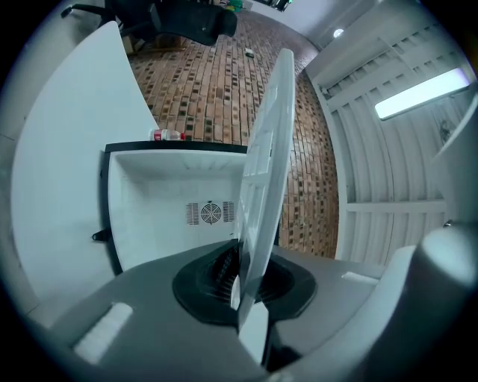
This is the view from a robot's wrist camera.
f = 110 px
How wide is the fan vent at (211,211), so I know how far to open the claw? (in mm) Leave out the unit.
77
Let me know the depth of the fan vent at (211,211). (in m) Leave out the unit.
0.433
